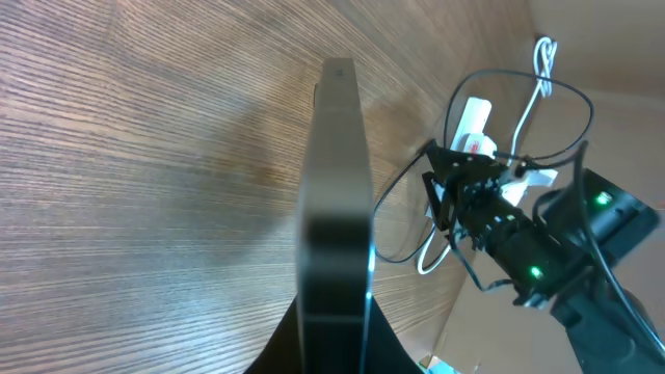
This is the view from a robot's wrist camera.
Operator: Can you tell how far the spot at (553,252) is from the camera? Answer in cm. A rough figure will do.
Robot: 31 cm
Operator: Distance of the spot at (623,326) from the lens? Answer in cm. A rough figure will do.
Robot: 26 cm
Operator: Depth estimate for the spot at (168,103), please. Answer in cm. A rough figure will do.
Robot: 21 cm
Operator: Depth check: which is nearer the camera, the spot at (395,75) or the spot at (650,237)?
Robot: The spot at (395,75)
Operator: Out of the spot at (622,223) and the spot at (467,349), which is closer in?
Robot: The spot at (622,223)
